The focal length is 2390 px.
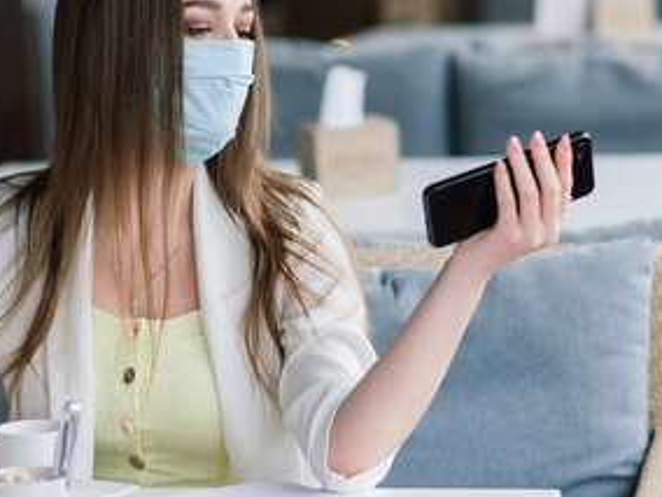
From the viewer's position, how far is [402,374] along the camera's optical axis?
6.66 ft

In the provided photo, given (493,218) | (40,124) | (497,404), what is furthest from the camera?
(40,124)

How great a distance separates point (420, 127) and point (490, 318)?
5.84ft

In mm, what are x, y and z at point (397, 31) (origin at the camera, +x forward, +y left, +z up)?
(5700, -158, 516)

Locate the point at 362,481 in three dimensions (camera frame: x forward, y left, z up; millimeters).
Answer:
(2075, -27, -201)

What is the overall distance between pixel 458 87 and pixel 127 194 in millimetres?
2236

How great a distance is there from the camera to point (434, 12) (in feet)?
21.7

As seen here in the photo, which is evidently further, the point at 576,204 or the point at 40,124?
the point at 40,124

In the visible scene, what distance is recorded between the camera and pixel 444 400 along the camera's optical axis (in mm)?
2659

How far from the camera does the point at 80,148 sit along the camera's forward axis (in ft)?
7.20

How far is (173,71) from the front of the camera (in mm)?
2126

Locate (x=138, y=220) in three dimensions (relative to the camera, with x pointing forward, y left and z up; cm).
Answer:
(223, 18, 3)

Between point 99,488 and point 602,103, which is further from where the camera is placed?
point 602,103

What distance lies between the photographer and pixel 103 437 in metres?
2.23

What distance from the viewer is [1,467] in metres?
1.95

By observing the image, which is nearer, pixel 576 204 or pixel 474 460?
pixel 474 460

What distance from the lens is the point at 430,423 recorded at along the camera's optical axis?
8.73 ft

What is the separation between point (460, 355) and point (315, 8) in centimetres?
732

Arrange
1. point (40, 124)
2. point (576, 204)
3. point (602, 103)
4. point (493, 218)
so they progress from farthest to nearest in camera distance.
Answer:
point (40, 124) > point (602, 103) > point (576, 204) > point (493, 218)

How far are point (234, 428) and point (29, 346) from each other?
205 millimetres

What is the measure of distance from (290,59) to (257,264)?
2167 millimetres

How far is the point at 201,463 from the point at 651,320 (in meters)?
0.68

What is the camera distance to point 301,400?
214cm
